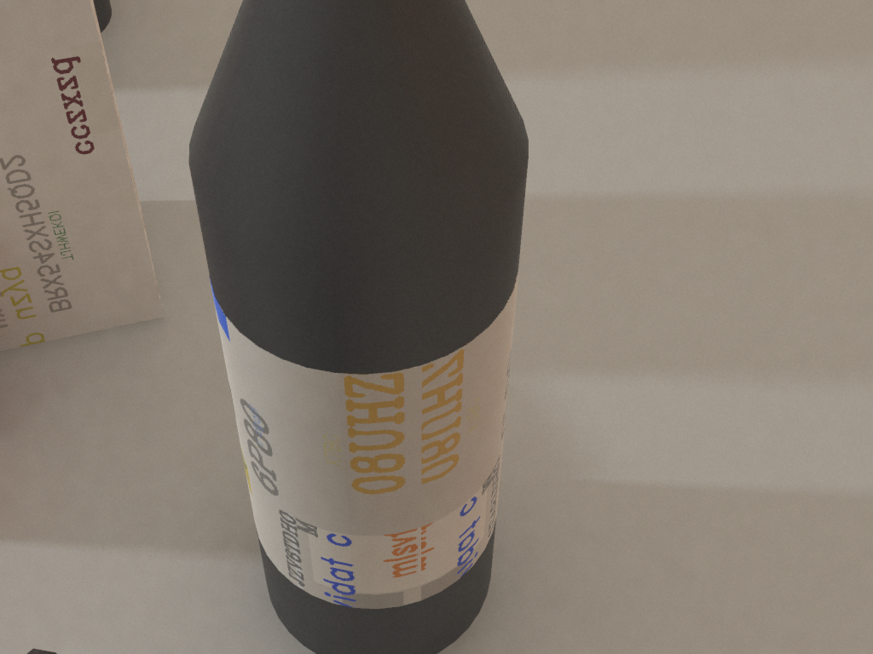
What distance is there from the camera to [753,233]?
0.53m

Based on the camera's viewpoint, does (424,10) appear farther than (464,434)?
No

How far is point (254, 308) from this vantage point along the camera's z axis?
27.5 cm

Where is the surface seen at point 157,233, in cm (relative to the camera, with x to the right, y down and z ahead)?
(-11.7, -3.9, 52.0)

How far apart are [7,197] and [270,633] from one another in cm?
17.3

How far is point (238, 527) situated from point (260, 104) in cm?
21.7

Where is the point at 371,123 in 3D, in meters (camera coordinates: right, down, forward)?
(-0.013, -0.040, 0.240)

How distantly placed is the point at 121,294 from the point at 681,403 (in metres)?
0.22

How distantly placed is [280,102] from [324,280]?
0.04 metres

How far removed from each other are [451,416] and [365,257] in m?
0.07

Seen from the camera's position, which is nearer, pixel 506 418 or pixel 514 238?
pixel 514 238

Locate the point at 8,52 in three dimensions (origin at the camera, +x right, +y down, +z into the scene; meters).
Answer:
(-0.132, -0.085, 0.383)

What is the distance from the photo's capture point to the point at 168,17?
2.036 ft

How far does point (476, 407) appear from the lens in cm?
31.0

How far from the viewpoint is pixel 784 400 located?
0.47 m

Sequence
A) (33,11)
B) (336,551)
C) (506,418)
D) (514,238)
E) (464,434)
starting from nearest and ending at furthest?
(514,238)
(464,434)
(336,551)
(33,11)
(506,418)

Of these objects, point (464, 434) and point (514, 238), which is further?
point (464, 434)

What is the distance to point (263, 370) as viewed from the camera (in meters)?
0.29

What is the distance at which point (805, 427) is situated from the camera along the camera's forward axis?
45.8 cm

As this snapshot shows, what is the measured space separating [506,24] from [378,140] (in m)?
0.40

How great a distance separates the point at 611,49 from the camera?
60.7 cm

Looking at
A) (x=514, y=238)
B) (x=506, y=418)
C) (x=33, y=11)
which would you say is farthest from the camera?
(x=506, y=418)

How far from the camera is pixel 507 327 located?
0.30 meters
